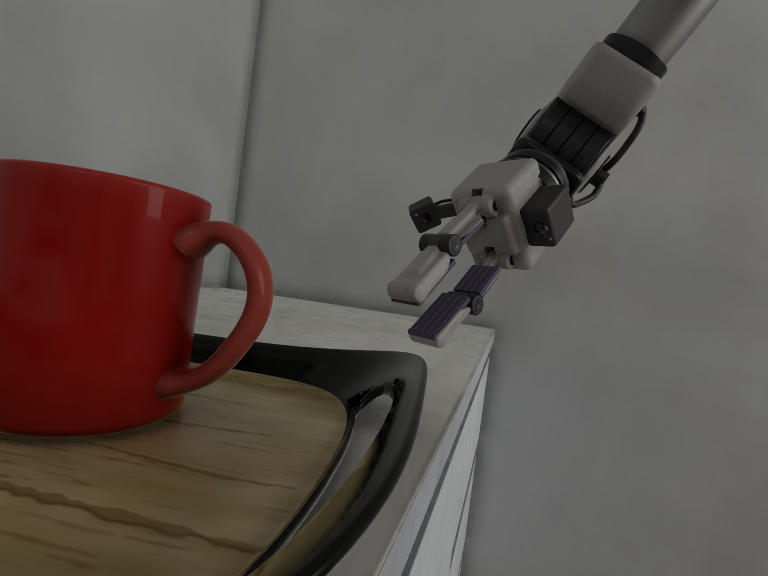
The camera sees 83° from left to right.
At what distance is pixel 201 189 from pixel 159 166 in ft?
0.401

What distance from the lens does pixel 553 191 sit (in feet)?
1.011

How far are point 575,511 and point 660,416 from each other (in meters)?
0.245

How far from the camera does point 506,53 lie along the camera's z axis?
2.952 ft

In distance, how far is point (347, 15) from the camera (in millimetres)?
1001

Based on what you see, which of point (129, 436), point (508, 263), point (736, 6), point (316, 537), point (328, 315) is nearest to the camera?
point (316, 537)

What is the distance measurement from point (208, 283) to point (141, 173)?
296 mm

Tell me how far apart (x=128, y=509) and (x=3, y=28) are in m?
0.738

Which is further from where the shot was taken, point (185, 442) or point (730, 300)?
point (730, 300)

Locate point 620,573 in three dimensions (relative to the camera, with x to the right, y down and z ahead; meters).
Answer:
(0.448, 0.541, 0.829)

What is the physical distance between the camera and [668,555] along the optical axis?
807 millimetres

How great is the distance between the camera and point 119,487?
0.427 ft

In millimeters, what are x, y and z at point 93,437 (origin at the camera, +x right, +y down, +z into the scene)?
(-107, 55, 161)

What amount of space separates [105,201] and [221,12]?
1.006 meters

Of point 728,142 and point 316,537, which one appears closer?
point 316,537

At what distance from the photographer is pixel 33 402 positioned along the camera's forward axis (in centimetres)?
14.9

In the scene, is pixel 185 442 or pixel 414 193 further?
pixel 414 193

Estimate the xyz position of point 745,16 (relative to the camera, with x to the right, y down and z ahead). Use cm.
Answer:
(64.8, -48.7, 78.4)

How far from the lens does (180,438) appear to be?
0.170 metres

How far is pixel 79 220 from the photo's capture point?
0.488ft

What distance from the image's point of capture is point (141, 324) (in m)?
0.164

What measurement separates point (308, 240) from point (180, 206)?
0.859 metres

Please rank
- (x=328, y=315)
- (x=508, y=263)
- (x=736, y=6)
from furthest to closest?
(x=736, y=6)
(x=328, y=315)
(x=508, y=263)
